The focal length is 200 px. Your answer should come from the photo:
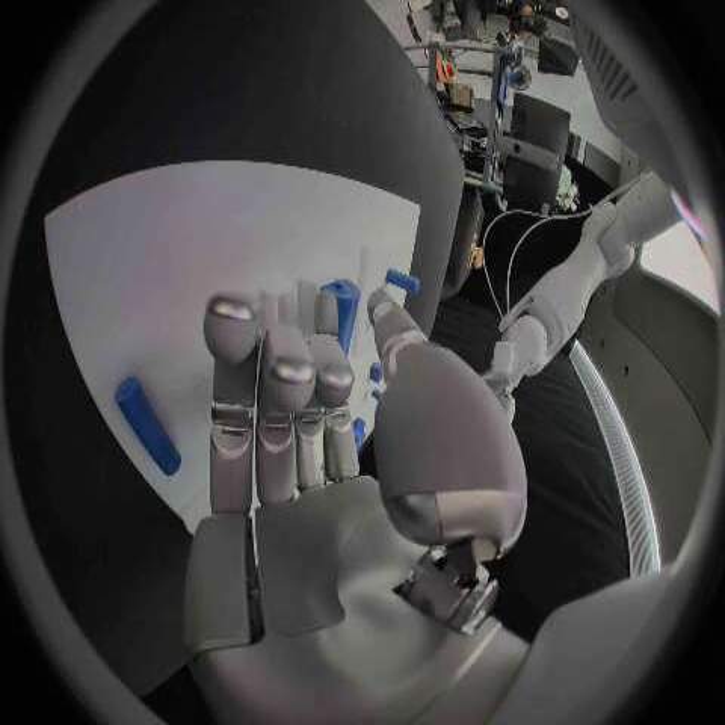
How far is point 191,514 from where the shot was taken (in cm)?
11.4

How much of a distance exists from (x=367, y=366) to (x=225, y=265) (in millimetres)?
227

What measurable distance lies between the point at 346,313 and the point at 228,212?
100 millimetres

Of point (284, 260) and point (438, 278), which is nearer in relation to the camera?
point (284, 260)

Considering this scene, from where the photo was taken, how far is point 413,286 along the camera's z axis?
231mm

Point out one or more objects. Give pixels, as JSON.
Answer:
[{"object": "blue cylinder", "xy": [147, 425]}]

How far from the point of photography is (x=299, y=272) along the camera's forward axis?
0.142 meters

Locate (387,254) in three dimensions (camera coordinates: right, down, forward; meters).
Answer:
(0.039, -0.107, 0.239)

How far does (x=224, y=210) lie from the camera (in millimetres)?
83

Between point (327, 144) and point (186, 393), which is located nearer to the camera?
point (186, 393)

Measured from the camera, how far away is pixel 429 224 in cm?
34.6

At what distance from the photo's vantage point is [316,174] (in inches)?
4.74

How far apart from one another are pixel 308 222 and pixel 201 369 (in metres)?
0.107

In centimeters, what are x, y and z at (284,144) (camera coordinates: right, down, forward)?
(-4.4, -10.8, 9.4)

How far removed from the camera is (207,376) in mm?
107

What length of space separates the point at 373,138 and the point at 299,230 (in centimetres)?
11.5

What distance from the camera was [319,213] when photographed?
13.6 centimetres

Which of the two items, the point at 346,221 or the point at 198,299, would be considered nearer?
the point at 198,299
